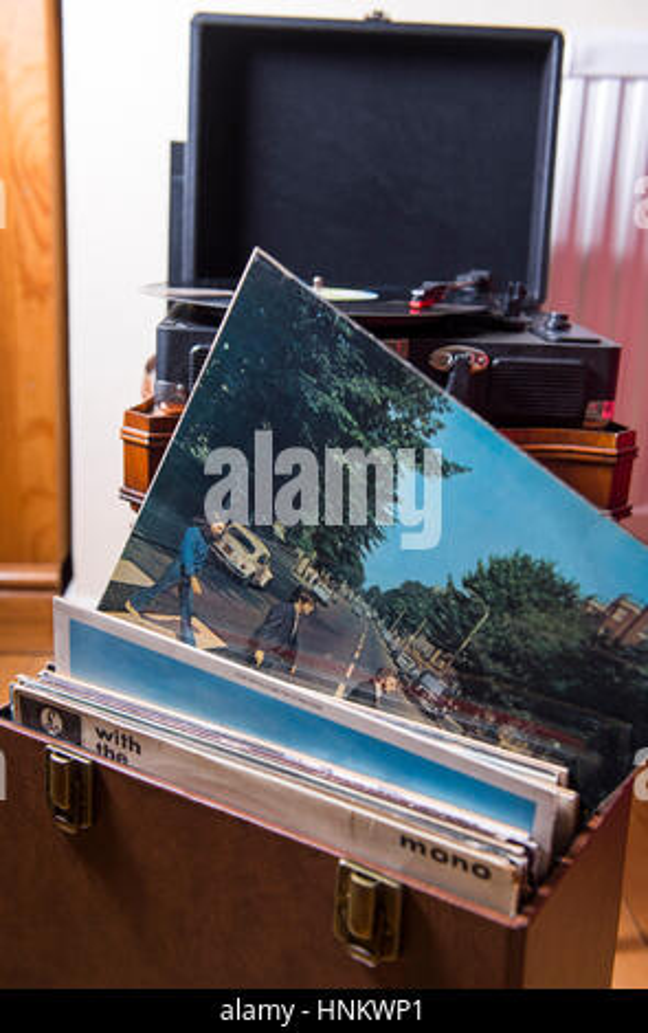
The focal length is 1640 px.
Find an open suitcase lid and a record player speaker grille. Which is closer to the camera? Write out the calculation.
Open suitcase lid: pixel (367, 152), depth ≈ 157.8 cm
Record player speaker grille: pixel (537, 390), depth ≈ 125.5 cm
Comparison: 125.5 < 157.8
Closer: record player speaker grille
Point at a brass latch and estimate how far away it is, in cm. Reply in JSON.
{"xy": [367, 915], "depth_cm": 84.5}
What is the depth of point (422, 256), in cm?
159.8
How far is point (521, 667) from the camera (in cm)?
89.8
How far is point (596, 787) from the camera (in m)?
0.890
